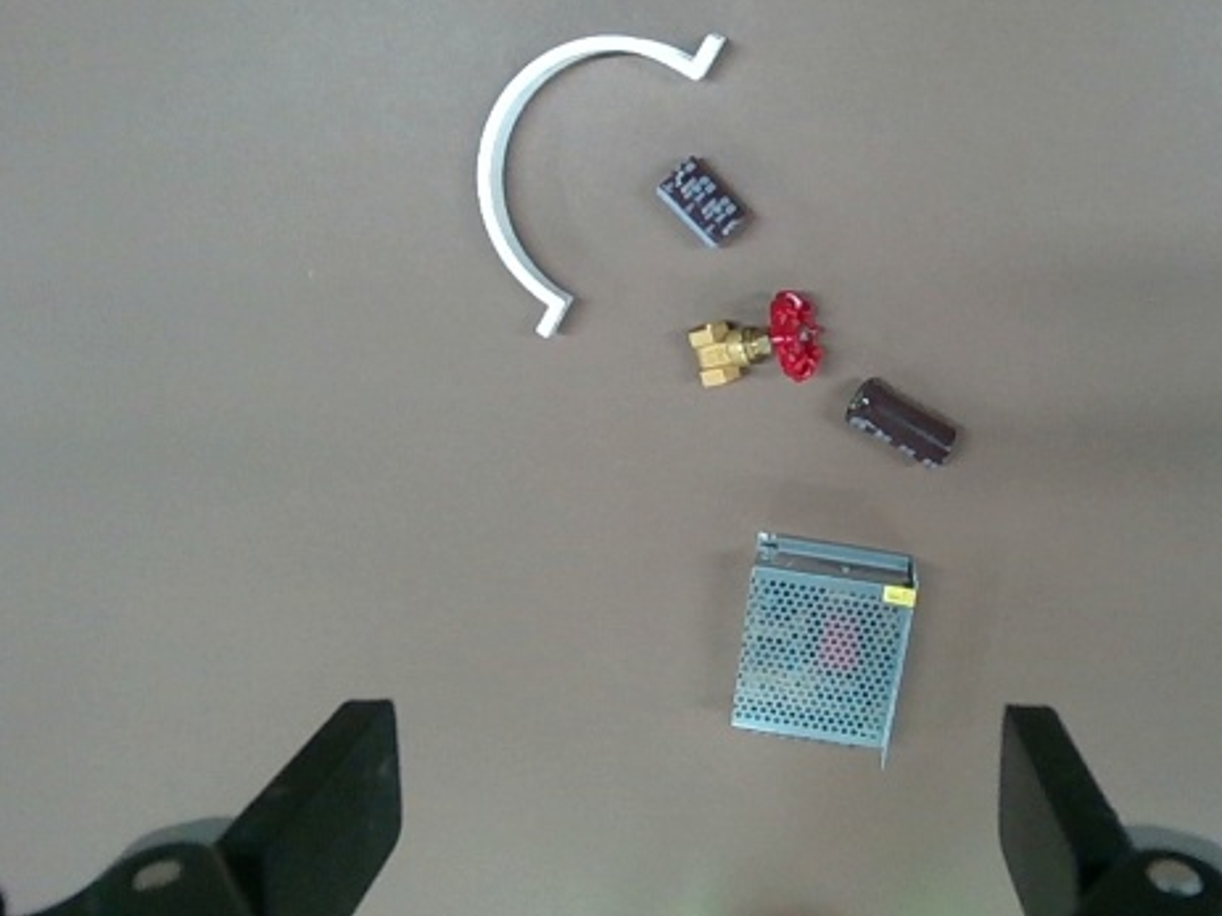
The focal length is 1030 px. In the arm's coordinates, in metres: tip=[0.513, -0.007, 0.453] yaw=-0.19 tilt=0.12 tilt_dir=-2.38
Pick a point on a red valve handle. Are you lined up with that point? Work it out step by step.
Red valve handle: pixel (793, 331)
Spot straight below the gripper: (797, 348)
Error right in the image: about -0.003 m
Error up in the image: about 0.010 m
Image right, in the arm's axes = (cos(yaw), sin(yaw)) = (cos(-0.19), sin(-0.19)) = (0.982, -0.189)
Image up, in the arm's axes = (-sin(yaw), cos(yaw)) = (0.189, 0.982)
Move = error right * image right + error up * image up = -0.003 * (0.982, -0.189) + 0.010 * (0.189, 0.982) = (-0.001, 0.010) m
Goal = tip + move = (0.513, -0.007) + (-0.001, 0.010) = (0.512, 0.003) m
Length of the move = sqrt((-0.001)^2 + 0.010^2) = 0.010 m
Lined up (within 0.02 m)? 0.010 < 0.02, so yes
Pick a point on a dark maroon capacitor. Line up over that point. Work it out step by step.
Dark maroon capacitor: pixel (880, 410)
Spot straight below the gripper: (797, 348)
Error right in the image: about 0.047 m
Error up in the image: about -0.042 m
Image right, in the arm's axes = (cos(yaw), sin(yaw)) = (cos(-0.19), sin(-0.19)) = (0.982, -0.189)
Image up, in the arm's axes = (-sin(yaw), cos(yaw)) = (0.189, 0.982)
Move = error right * image right + error up * image up = 0.047 * (0.982, -0.189) + (-0.042) * (0.189, 0.982) = (0.038, -0.050) m
Goal = tip + move = (0.513, -0.007) + (0.038, -0.050) = (0.551, -0.057) m
Length of the move = sqrt(0.038^2 + (-0.050)^2) = 0.063 m
Already lined up (within 0.02 m)? 0.063 >= 0.02, so no
